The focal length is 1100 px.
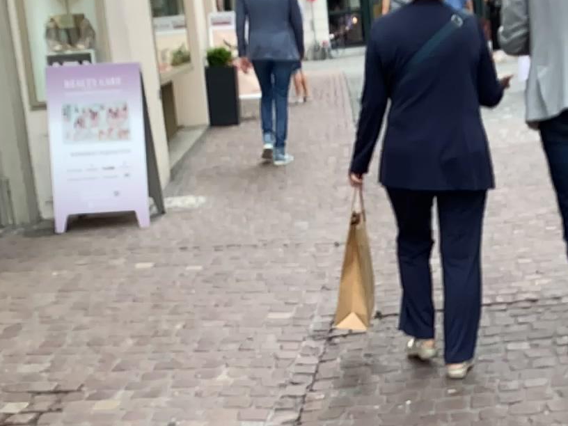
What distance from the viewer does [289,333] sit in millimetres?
4862

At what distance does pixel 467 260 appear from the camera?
4.00 metres

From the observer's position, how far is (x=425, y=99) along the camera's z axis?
3.83 metres

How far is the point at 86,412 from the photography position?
164 inches

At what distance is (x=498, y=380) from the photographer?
13.0 ft
